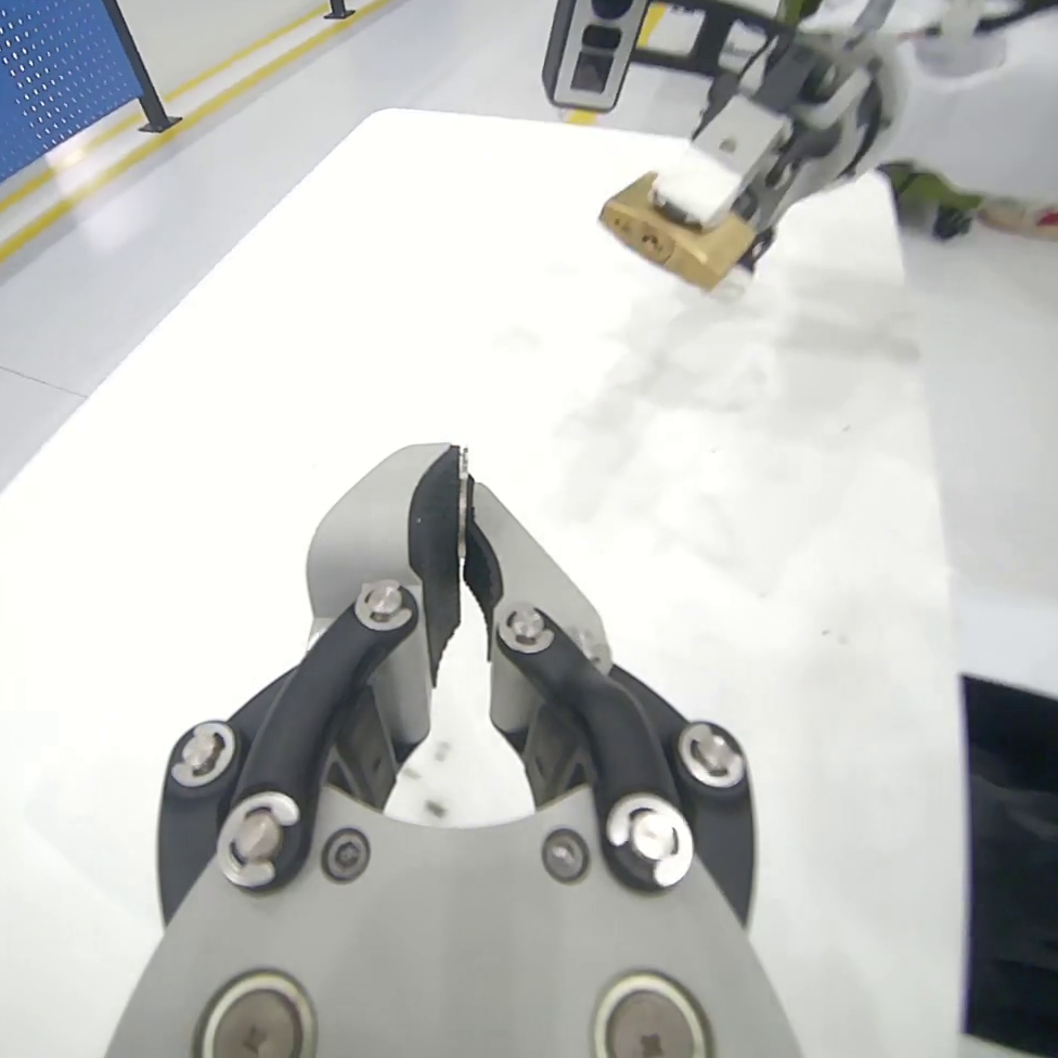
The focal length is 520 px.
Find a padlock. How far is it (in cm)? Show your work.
Location: (679, 232)
Edge pixels: (612, 195), (737, 262)
Apparent span = √((737 - 612)² + (262 - 195)²) = 142 px
Real span ≈ 4.6 cm
Depth = focal length · real span / apparent span = 520 · 4.6 / 142 = 16.8 cm
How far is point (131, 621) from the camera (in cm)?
29.0
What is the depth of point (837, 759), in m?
0.237
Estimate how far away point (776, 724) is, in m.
0.247
